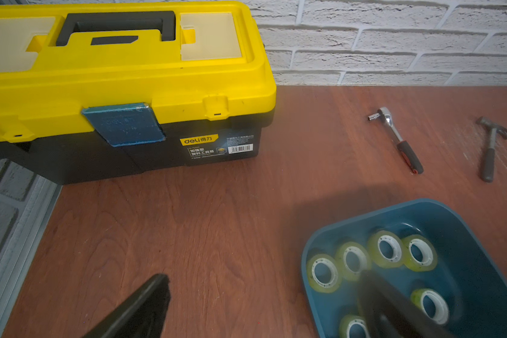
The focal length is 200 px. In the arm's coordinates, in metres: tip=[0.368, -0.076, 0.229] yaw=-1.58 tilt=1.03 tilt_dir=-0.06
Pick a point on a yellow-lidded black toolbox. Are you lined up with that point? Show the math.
Yellow-lidded black toolbox: pixel (121, 71)
Going straight down, the gripper lands at: (255, 291)
Gap right in the picture ≈ -0.146 m
Gap up in the picture ≈ 0.179 m
Picture right, in the arm's axes = (cos(yaw), sin(yaw)) = (cos(-1.58), sin(-1.58)) = (-0.009, -1.000)
Picture up, in the arm's axes = (-sin(yaw), cos(yaw)) = (1.000, -0.009)
Move = gap right · picture right + gap up · picture up = -0.146 · (-0.009, -1.000) + 0.179 · (1.000, -0.009) = (0.180, 0.144) m
Target = tip + move = (0.368, -0.076) + (0.180, 0.144) = (0.548, 0.068) m
Distance to move = √(0.180² + 0.144²) = 0.231 m
Lined up (within 0.02 m)? 0.231 ≥ 0.02, so no
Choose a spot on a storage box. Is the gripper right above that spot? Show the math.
Storage box: pixel (419, 200)
Going straight down, the gripper lands at: (255, 291)
Gap right in the picture ≈ 0.235 m
Gap up in the picture ≈ 0.104 m
Picture right, in the arm's axes = (cos(yaw), sin(yaw)) = (cos(-1.58), sin(-1.58)) = (-0.009, -1.000)
Picture up, in the arm's axes = (-sin(yaw), cos(yaw)) = (1.000, -0.009)
Move = gap right · picture right + gap up · picture up = 0.235 · (-0.009, -1.000) + 0.104 · (1.000, -0.009) = (0.102, -0.236) m
Target = tip + move = (0.368, -0.076) + (0.102, -0.236) = (0.470, -0.312) m
Distance to move = √(0.102² + (-0.236)²) = 0.257 m
Lined up (within 0.02 m)? 0.257 ≥ 0.02, so no
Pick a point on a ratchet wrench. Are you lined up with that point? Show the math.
Ratchet wrench: pixel (410, 156)
Going straight down, the gripper lands at: (255, 291)
Gap right in the picture ≈ 0.298 m
Gap up in the picture ≈ 0.211 m
Picture right, in the arm's axes = (cos(yaw), sin(yaw)) = (cos(-1.58), sin(-1.58)) = (-0.009, -1.000)
Picture up, in the arm's axes = (-sin(yaw), cos(yaw)) = (1.000, -0.009)
Move = gap right · picture right + gap up · picture up = 0.298 · (-0.009, -1.000) + 0.211 · (1.000, -0.009) = (0.208, -0.300) m
Target = tip + move = (0.368, -0.076) + (0.208, -0.300) = (0.576, -0.376) m
Distance to move = √(0.208² + (-0.300)²) = 0.365 m
Lined up (within 0.02 m)? 0.365 ≥ 0.02, so no
